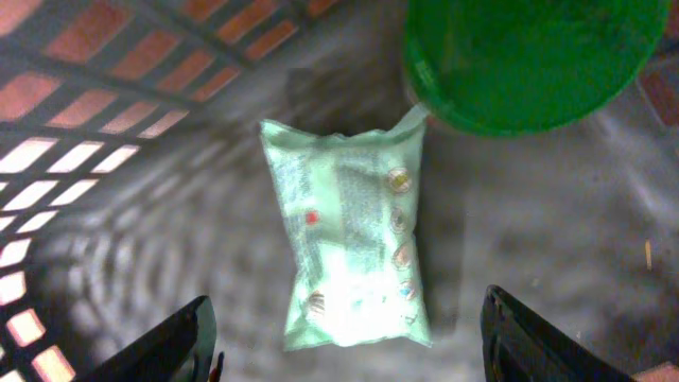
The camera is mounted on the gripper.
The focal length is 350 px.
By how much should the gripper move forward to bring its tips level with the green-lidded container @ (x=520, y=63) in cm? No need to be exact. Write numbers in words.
two centimetres

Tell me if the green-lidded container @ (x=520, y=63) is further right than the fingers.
yep

